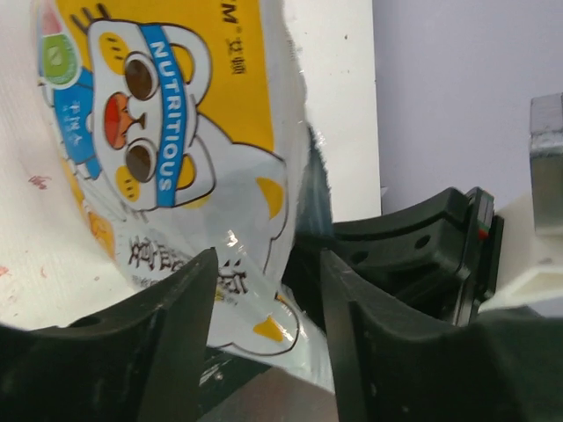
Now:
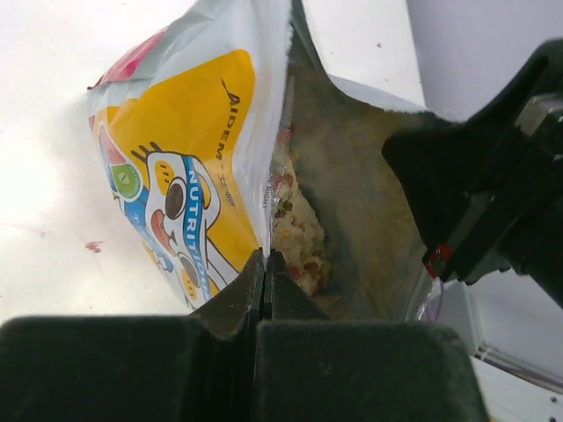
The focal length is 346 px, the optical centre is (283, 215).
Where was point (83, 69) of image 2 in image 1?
out of view
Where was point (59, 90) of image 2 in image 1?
out of view
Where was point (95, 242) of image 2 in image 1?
[41, 176]
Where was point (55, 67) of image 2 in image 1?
out of view
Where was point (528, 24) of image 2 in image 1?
[470, 44]
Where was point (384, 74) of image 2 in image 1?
[347, 65]
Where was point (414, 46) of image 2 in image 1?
[374, 46]
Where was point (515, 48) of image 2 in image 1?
[458, 64]
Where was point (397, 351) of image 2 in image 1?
on the gripper
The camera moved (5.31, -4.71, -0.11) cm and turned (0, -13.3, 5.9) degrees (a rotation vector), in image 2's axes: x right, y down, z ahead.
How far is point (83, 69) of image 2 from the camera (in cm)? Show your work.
Match in image 1: out of view, so can't triangulate
Depth ≈ 35.9 cm
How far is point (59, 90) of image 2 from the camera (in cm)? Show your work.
Match in image 1: out of view, so can't triangulate
Depth ≈ 35.1 cm
